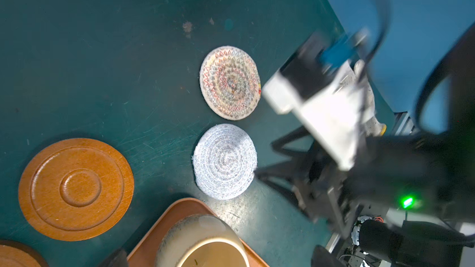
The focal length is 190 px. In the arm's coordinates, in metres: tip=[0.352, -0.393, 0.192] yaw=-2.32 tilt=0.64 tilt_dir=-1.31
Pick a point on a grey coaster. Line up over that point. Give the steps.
Grey coaster: pixel (225, 161)
Going straight down, the gripper lands at: (171, 183)
Offset right in the image: about 0.078 m
Offset up in the image: about 0.026 m
Image right, in the arm's axes = (cos(yaw), sin(yaw)) = (cos(-2.32), sin(-2.32)) = (-0.681, -0.732)
Image up, in the arm's axes = (-sin(yaw), cos(yaw)) = (0.732, -0.681)
Move = offset right * image right + offset up * image up = 0.078 * (-0.681, -0.732) + 0.026 * (0.732, -0.681) = (-0.034, -0.075) m
Target = tip + move = (0.352, -0.393) + (-0.034, -0.075) = (0.318, -0.468) m
Length of the move = sqrt((-0.034)^2 + (-0.075)^2) = 0.082 m
Already lined up (within 0.02 m)? 0.082 >= 0.02, so no
